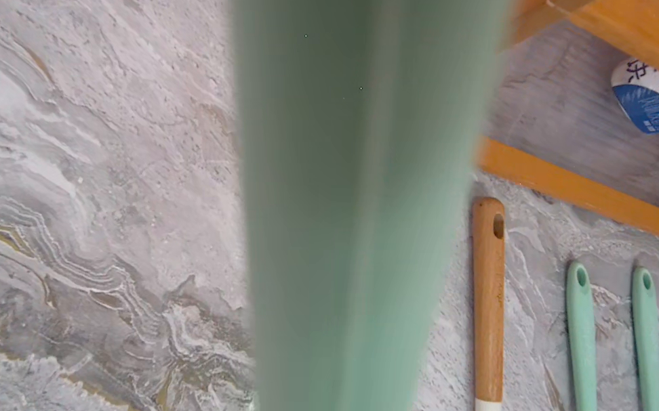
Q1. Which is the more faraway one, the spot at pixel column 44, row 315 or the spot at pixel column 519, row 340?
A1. spot at pixel column 519, row 340

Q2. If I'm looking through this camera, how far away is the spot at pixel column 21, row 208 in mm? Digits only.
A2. 210

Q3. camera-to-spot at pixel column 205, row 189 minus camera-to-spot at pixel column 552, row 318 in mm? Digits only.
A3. -105

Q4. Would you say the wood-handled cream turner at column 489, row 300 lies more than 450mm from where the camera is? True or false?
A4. false

